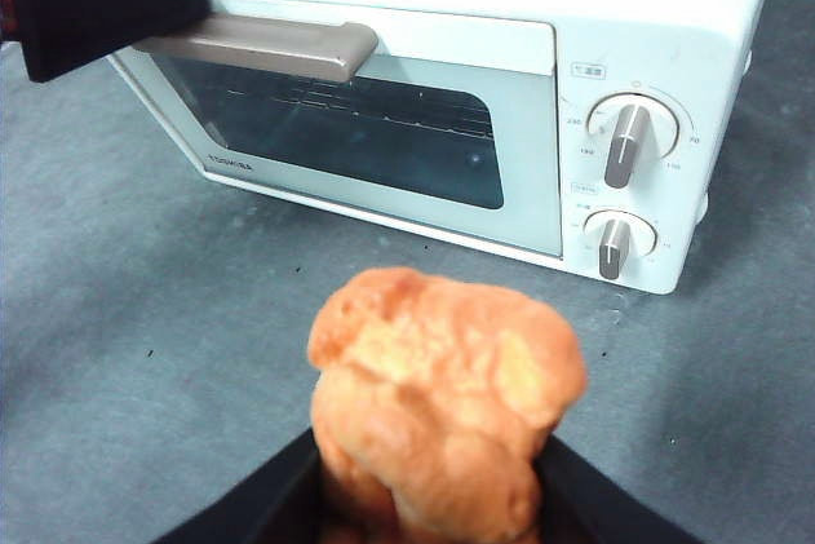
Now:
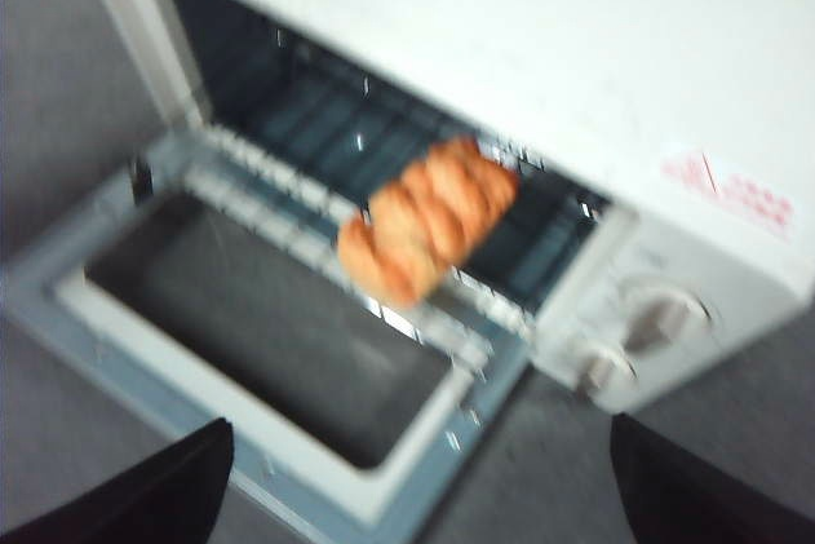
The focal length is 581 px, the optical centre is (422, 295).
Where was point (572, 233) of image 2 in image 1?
hidden
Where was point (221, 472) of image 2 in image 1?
on the gripper
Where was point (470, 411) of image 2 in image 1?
hidden
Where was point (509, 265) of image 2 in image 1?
hidden
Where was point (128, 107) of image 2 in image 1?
[172, 176]
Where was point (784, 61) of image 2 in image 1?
out of view
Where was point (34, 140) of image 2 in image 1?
[103, 223]
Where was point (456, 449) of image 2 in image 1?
hidden
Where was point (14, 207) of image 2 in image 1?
[97, 279]
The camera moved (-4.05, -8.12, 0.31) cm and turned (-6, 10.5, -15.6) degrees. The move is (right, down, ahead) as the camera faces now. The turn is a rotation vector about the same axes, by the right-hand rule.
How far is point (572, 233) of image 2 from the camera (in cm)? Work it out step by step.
Same point in image 1: hidden, so can't triangulate
Estimated depth ≈ 42.4 cm
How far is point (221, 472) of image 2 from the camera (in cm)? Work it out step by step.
Same point in image 1: it moves with the camera, so can't triangulate
Estimated depth ≈ 11.6 cm
